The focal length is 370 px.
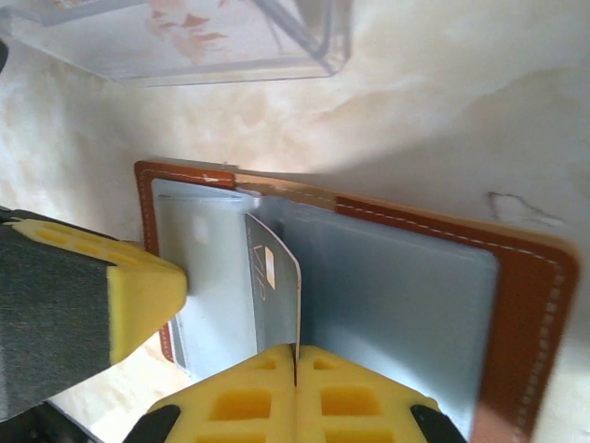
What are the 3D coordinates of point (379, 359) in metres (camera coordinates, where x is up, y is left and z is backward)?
(-0.043, -0.026, -0.114)

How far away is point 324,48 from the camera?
10.1 cm

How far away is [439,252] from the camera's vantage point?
0.09 meters

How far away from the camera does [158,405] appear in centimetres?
6.4

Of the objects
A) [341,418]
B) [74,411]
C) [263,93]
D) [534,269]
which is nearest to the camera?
[341,418]

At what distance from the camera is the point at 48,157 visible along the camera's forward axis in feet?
0.69

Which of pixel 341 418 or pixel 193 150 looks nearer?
pixel 341 418

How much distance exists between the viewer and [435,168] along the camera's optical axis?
0.09 metres

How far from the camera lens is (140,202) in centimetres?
16.6

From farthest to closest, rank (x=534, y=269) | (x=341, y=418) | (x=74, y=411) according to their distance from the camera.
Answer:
(x=74, y=411), (x=534, y=269), (x=341, y=418)

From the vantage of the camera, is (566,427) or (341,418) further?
(566,427)

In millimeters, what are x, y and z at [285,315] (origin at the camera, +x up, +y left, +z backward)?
(-32, 3, -124)

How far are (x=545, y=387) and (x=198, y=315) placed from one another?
12.6cm

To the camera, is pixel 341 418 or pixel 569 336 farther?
pixel 569 336

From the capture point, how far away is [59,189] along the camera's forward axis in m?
0.21

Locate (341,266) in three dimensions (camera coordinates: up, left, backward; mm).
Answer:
(-14, -14, -112)

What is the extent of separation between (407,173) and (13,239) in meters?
0.12

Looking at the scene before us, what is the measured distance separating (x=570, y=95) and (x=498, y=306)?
5.1 centimetres

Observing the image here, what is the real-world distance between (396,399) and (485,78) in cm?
7.1

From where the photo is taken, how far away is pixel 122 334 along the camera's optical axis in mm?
124

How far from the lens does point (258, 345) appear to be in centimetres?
14.2

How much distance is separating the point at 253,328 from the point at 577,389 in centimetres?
10.0

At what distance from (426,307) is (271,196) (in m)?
0.06
